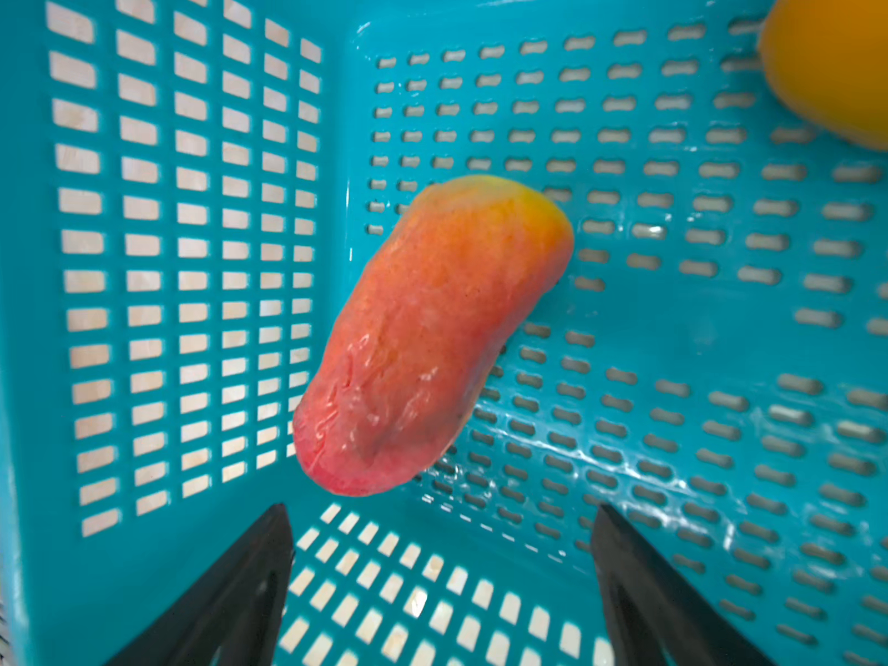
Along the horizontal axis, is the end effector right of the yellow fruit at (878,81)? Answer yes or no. no
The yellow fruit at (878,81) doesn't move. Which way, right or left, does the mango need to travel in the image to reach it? right
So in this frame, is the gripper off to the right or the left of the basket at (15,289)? right
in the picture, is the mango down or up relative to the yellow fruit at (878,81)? down
